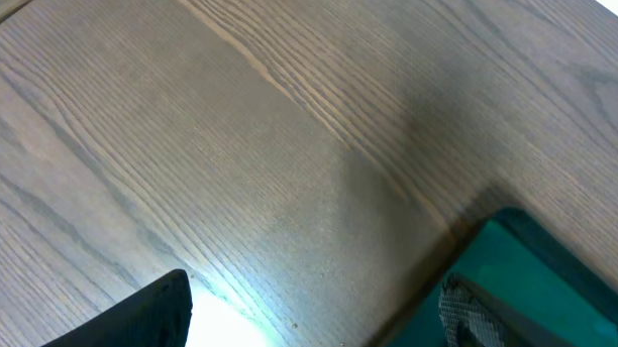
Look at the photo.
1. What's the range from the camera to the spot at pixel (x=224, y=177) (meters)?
0.328 meters
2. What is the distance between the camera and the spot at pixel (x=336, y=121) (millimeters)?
343 millimeters
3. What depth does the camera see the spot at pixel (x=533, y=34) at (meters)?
0.372 meters
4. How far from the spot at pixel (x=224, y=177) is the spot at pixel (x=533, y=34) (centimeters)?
38.5 centimeters
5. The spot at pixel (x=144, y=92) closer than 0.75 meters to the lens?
yep
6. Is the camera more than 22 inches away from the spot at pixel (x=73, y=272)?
nope
